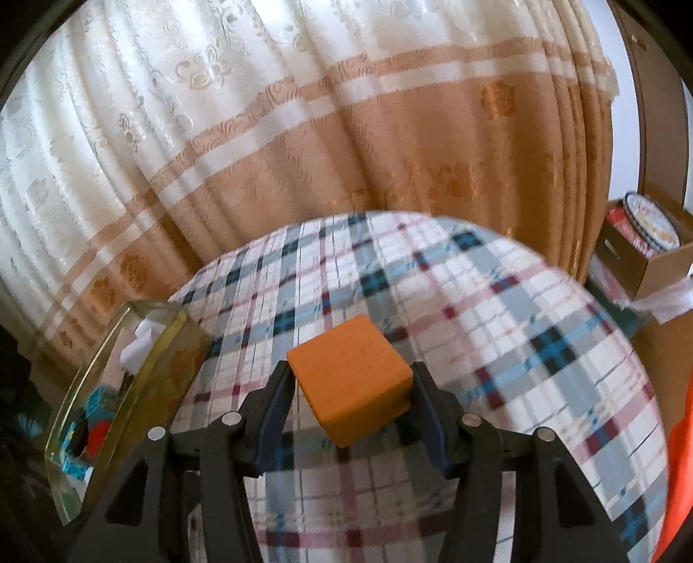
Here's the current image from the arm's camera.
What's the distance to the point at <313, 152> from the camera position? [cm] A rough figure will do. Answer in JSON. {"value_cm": 29}
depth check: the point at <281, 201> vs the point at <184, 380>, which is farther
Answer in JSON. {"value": "point at <281, 201>"}
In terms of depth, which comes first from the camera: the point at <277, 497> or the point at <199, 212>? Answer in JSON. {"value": "point at <277, 497>"}
